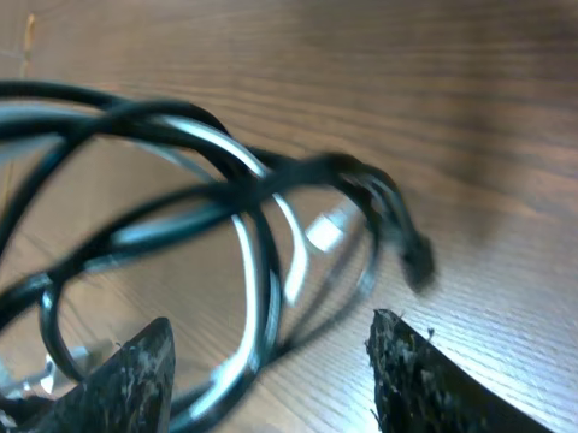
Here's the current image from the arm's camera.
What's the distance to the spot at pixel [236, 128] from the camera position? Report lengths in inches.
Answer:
13.7 in
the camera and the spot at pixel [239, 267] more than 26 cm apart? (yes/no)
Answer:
Yes
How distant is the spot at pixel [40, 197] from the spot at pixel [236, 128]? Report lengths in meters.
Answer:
0.469 m
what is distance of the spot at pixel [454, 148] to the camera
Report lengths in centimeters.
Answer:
23.4 cm
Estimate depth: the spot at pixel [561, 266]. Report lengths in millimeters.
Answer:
201 mm
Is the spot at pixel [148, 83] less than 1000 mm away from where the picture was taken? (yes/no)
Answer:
Yes
